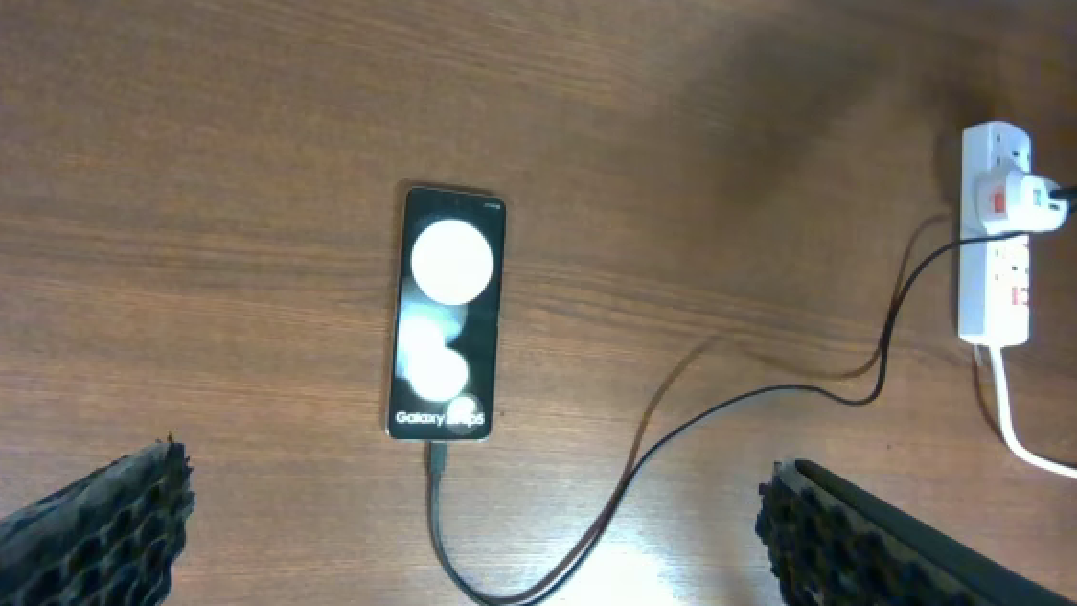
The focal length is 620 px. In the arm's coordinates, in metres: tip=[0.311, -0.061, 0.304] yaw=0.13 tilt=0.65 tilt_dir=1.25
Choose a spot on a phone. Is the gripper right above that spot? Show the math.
Phone: at (453, 244)
Going straight down, the gripper lands at: (331, 375)
Gap right in the picture ≈ 0.077 m
Gap up in the picture ≈ 0.087 m
Picture right, in the arm's axes = (cos(yaw), sin(yaw)) = (cos(0.13), sin(0.13)) = (0.992, 0.130)
Picture up, in the arm's axes = (-sin(yaw), cos(yaw)) = (-0.130, 0.992)
Move = gap right · picture right + gap up · picture up = 0.077 · (0.992, 0.130) + 0.087 · (-0.130, 0.992) = (0.065, 0.096) m
New position = tip + move = (0.311, -0.061) + (0.065, 0.096) = (0.376, 0.035) m
Length of the move = √(0.065² + 0.096²) = 0.116 m
Lined up (within 0.02 m)? 0.116 ≥ 0.02, so no
